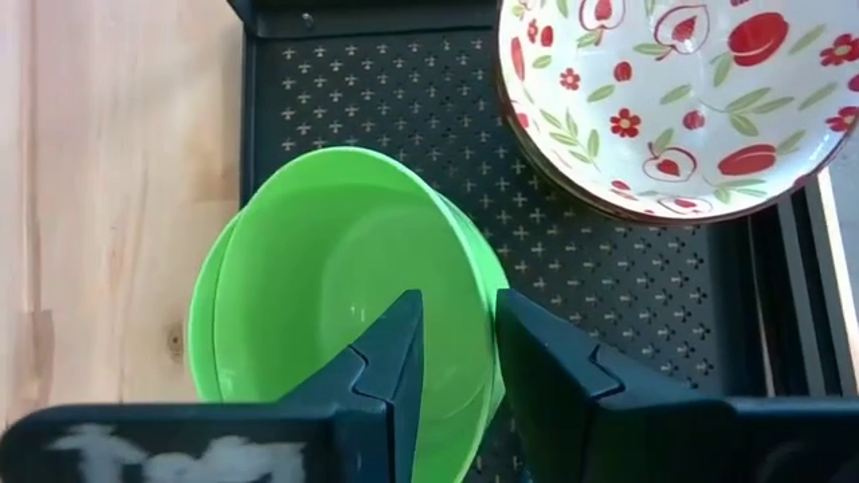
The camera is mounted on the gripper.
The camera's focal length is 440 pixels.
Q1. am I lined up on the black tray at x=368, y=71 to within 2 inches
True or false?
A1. false

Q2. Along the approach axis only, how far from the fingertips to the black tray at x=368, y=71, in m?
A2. 0.137 meters

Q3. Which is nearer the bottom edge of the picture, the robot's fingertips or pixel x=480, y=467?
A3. pixel x=480, y=467

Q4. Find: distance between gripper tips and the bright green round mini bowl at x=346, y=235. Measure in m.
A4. 0.091 meters

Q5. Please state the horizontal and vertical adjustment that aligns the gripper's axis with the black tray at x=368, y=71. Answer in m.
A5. left: 0.040 meters; up: 0.057 meters

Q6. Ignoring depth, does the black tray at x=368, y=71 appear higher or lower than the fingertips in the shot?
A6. higher

